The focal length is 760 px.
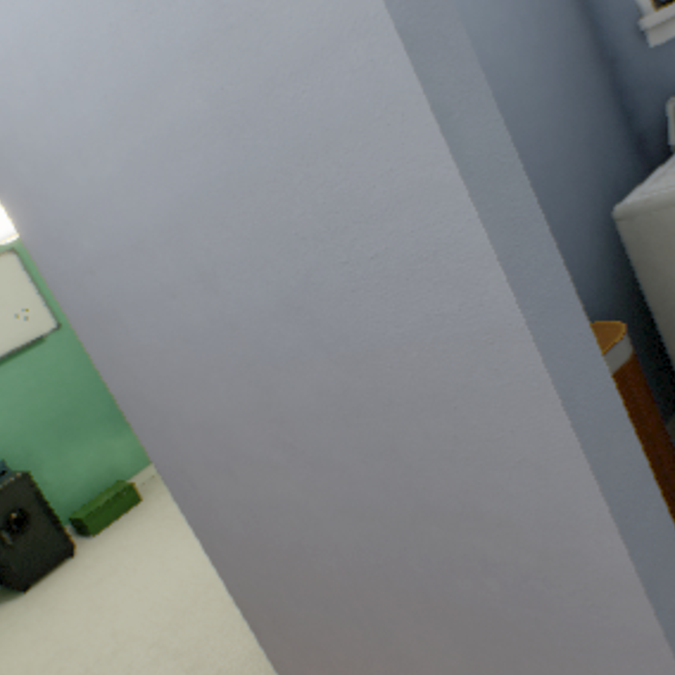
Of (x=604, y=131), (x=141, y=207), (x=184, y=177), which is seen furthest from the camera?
(x=604, y=131)

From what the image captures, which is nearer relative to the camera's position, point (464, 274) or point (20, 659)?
point (464, 274)

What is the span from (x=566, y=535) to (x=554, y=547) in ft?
0.12

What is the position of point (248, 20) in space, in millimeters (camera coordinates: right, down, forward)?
(-111, -401, 956)

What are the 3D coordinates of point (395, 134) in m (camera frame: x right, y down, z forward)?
(0.07, -0.24, 0.89)

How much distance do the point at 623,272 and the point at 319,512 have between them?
1.80 meters

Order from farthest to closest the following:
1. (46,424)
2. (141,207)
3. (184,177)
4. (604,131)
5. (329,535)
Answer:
(46,424)
(604,131)
(329,535)
(141,207)
(184,177)

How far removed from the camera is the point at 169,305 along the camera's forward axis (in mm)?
1438

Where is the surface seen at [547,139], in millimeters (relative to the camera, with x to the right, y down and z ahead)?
(724, -682, 2558)

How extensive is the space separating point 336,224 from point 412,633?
0.83m

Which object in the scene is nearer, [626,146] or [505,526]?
[505,526]

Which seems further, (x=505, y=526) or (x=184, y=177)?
(x=184, y=177)

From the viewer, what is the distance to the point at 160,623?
11.4 feet

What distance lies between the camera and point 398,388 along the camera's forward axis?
3.66 feet

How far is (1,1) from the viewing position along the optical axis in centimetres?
131

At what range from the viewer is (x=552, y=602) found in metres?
1.12

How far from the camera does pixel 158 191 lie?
128cm

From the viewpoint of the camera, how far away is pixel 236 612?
3.24 metres

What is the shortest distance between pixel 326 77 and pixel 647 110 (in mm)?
2381

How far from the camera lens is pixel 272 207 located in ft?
3.62

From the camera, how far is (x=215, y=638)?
123 inches

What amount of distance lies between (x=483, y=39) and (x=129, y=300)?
4.99ft

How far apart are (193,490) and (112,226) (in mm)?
665
